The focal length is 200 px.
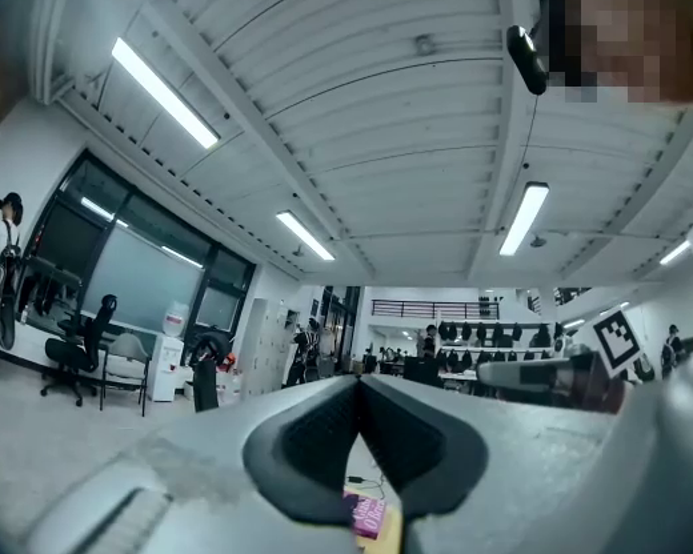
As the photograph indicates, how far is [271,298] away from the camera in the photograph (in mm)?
3993

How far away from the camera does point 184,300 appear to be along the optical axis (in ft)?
8.848

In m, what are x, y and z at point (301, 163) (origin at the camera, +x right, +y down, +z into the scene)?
(-0.455, -1.150, 1.839)

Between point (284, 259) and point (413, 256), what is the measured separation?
262.4cm

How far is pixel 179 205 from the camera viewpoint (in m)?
2.323

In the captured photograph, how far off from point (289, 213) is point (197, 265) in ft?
6.803

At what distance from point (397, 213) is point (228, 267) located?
10.177ft

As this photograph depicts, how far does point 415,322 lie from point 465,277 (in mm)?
2046

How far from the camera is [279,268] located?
164.40 inches

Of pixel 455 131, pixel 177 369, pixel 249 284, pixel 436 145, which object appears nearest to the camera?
pixel 455 131

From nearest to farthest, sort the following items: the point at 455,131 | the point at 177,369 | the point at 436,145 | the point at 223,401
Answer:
the point at 455,131 → the point at 436,145 → the point at 177,369 → the point at 223,401

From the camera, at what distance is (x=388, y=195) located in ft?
6.787

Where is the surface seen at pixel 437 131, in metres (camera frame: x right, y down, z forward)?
(0.713, -1.149, 1.281)

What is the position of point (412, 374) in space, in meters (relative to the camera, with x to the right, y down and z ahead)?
(0.776, 1.168, 2.185)

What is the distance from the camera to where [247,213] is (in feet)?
9.233

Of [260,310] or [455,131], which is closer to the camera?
[455,131]

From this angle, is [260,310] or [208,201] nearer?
[208,201]

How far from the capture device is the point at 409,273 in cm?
377.2

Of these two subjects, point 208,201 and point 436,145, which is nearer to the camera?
point 436,145

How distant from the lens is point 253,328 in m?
3.284

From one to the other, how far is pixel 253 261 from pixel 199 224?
1288mm

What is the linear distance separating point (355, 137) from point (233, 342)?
3721mm

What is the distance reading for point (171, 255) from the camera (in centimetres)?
249.3
